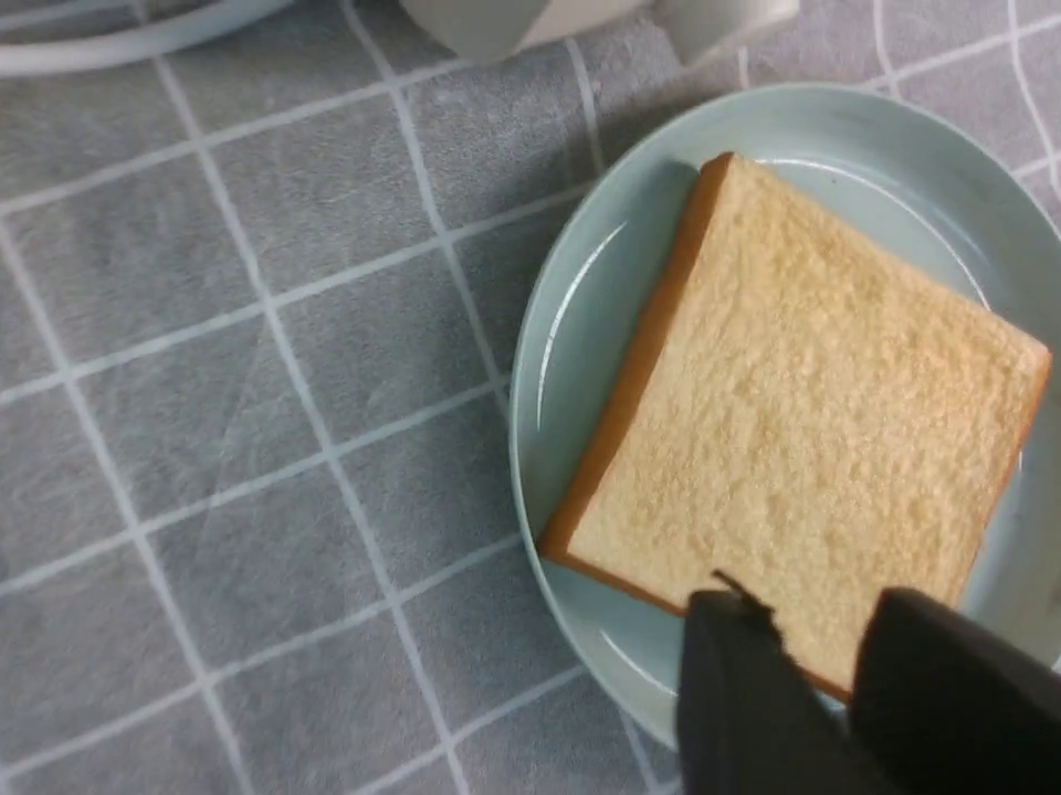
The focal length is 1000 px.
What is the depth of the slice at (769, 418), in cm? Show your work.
Actual size ≈ 10.8 cm
Edges: (624, 355), (991, 515)
Size in pixels = √((991 − 624)² + (515 − 355)²) = 400 px
Distance = focal length × actual size ÷ size in pixels = 1000 × 10.8 ÷ 400 = 27.0 cm
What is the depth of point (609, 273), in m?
0.251
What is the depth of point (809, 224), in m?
0.250
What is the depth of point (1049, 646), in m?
0.272
